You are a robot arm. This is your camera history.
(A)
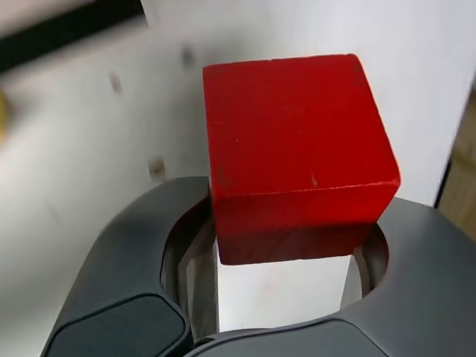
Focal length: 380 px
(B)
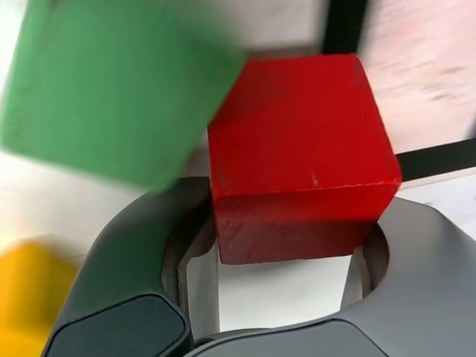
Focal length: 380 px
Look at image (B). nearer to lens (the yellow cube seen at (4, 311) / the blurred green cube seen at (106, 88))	The blurred green cube.
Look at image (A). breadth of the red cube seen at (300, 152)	0.04m.
